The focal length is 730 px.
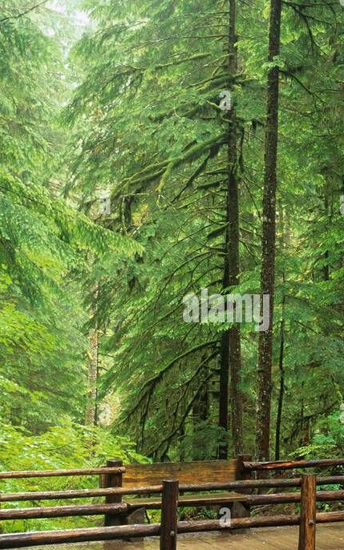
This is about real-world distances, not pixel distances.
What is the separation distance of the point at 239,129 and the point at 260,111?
67 cm

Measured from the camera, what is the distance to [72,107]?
13.7 m

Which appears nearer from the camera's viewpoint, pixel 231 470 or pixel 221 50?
pixel 231 470

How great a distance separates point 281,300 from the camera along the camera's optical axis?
1335cm

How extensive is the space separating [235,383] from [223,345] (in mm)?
1034

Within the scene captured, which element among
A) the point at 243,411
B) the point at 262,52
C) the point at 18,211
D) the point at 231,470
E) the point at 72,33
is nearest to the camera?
the point at 18,211

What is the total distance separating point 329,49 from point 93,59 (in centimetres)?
487

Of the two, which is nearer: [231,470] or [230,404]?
[231,470]

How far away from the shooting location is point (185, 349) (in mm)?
14319

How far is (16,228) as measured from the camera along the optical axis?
18.7ft

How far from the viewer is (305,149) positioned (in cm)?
1413

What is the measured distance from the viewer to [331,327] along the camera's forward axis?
14.6 meters

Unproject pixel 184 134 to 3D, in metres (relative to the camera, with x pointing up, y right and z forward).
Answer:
(2.29, 0.23, 12.28)

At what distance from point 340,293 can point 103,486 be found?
9.92 m

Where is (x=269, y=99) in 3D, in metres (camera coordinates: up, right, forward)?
(2.84, 1.60, 12.15)

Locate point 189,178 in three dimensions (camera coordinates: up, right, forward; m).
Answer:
(1.84, 0.35, 14.34)

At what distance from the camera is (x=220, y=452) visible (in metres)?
13.6

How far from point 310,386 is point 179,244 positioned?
5.55m

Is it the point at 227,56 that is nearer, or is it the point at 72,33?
the point at 227,56

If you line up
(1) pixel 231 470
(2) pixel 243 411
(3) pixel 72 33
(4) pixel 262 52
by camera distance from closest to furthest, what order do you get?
(1) pixel 231 470, (4) pixel 262 52, (2) pixel 243 411, (3) pixel 72 33

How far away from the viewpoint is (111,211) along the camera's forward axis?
13706 millimetres

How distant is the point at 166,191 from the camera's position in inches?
560

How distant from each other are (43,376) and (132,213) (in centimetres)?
473
